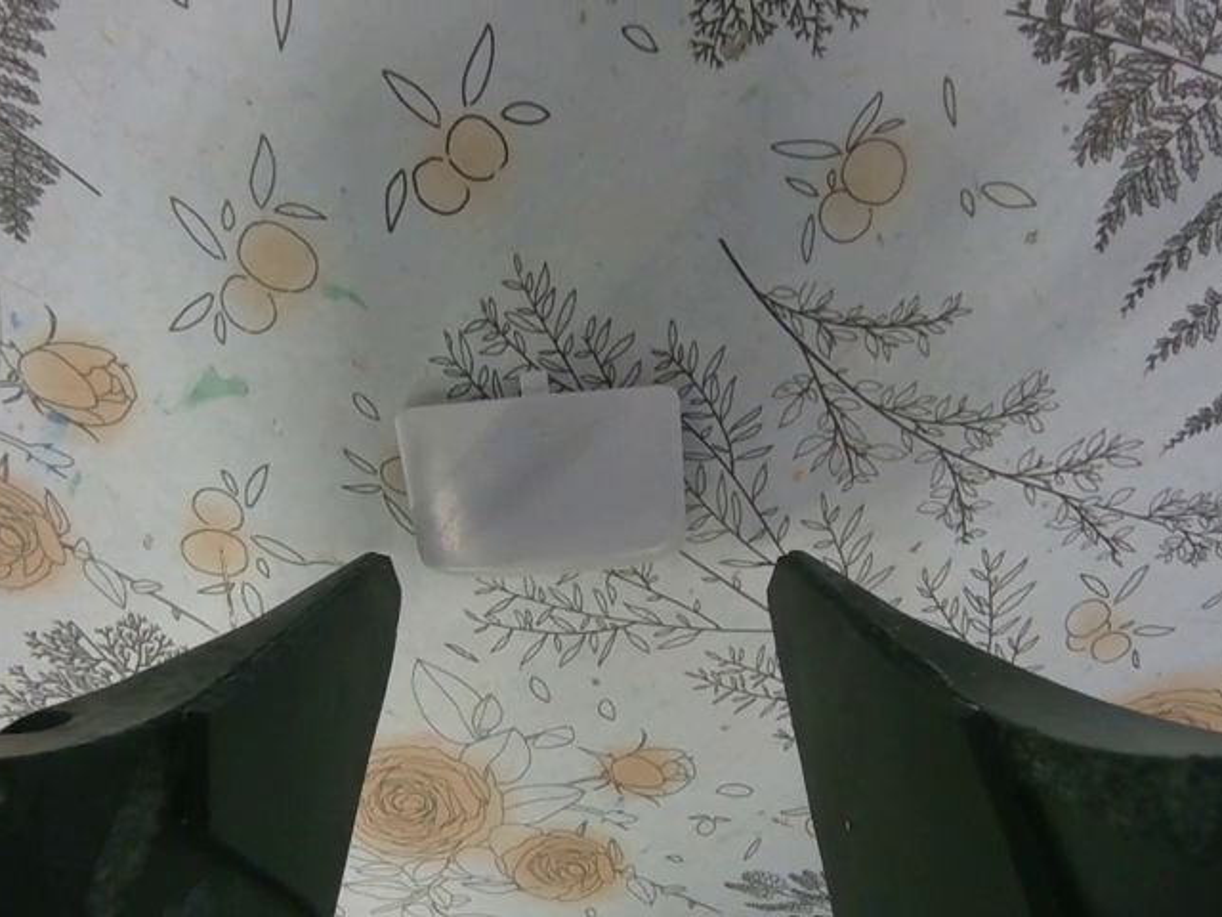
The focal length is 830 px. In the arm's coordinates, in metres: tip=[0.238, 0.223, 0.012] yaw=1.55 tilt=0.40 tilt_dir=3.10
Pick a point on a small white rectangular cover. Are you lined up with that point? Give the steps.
Small white rectangular cover: at (543, 472)
Going straight down, the gripper lands at: (581, 545)
Error right in the picture ≈ -0.006 m
Error up in the picture ≈ 0.016 m
Picture right, in the arm's axes = (cos(yaw), sin(yaw)) = (cos(1.55), sin(1.55)) = (0.021, 1.000)
Picture up, in the arm's axes = (-sin(yaw), cos(yaw)) = (-1.000, 0.021)
Move = error right × picture right + error up × picture up = -0.006 × (0.021, 1.000) + 0.016 × (-1.000, 0.021) = (-0.016, -0.006) m
New position = tip + move = (0.238, 0.223) + (-0.016, -0.006) = (0.222, 0.217) m
Length of the move = √((-0.016)² + (-0.006)²) = 0.017 m
Lined up (within 0.02 m)? 0.017 < 0.02, so yes
